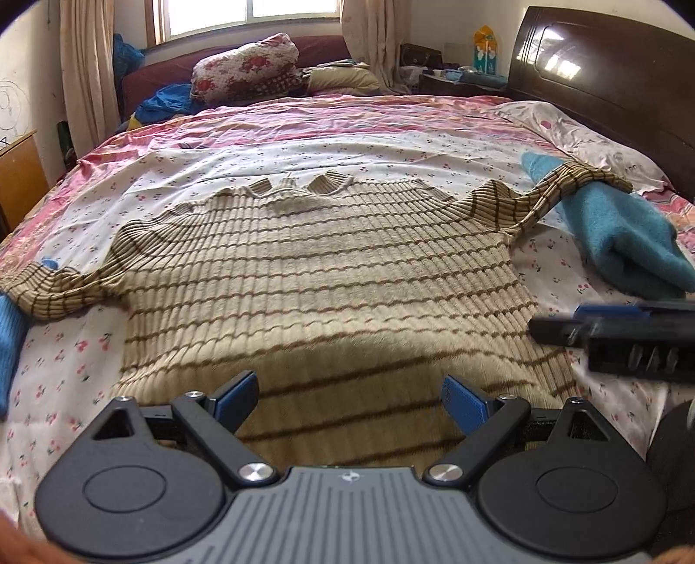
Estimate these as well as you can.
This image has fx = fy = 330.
Determine whether pixel (469,408) is located at a distance greater than 0.2 m from the camera. No.
Which one is closer to the lens, the bed at (304,143) or pixel (289,376), in this image? Pixel (289,376).
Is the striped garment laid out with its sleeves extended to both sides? Yes, its sleeves extend to the left and to the right.
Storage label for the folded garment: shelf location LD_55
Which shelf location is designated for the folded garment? Shelf location LD_55
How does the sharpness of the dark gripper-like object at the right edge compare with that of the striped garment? The dark object at the right edge appears blurred, whereas the striped garment is comparatively sharp.
Pixel (197,406) and the bed at (304,143): distance? 0.607 m.
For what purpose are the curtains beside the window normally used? Blocking light and providing privacy
